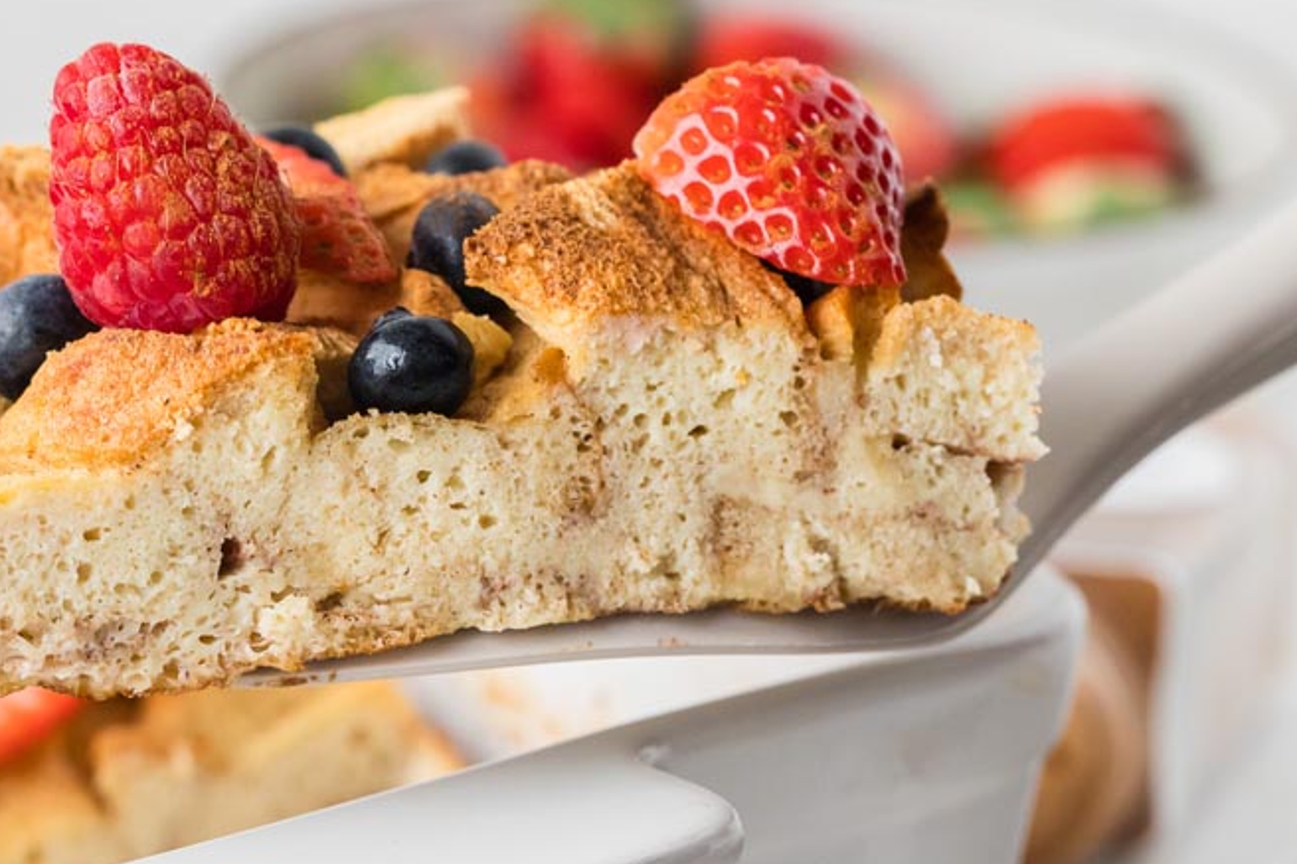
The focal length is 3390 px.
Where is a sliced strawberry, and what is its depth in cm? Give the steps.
Position in the image: (781, 169)
Edge pixels: (663, 101), (900, 236)
Size in the image = sqrt((900 - 663)**2 + (236 - 101)**2) = 273 px
True size ~ 2.7 cm
Depth = focal length * true size / size in the image = 3390 * 2.7 / 273 = 33.5 cm
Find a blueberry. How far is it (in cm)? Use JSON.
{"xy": [24, 331], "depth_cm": 32.9}
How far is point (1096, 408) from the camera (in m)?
0.371
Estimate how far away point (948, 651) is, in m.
0.353
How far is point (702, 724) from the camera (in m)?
0.339
